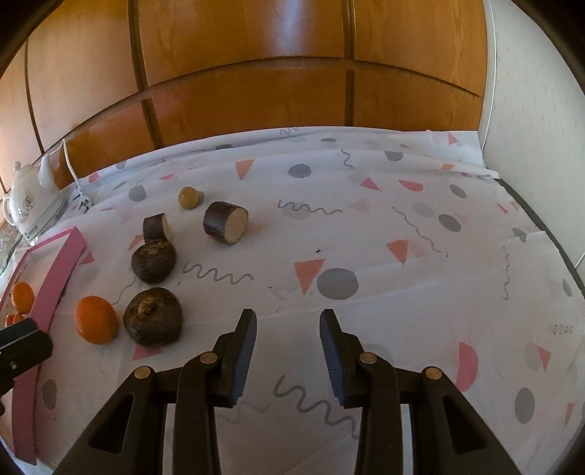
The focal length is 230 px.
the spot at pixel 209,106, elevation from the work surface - 0.094 m.
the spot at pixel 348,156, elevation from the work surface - 0.025 m.
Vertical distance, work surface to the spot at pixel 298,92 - 0.098 m.
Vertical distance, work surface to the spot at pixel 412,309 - 0.000 m.
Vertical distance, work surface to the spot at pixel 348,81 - 0.123 m.
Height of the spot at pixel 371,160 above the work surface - 0.020 m.
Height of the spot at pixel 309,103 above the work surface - 0.074 m.
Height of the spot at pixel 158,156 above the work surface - 0.026 m.
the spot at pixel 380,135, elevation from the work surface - 0.021 m.
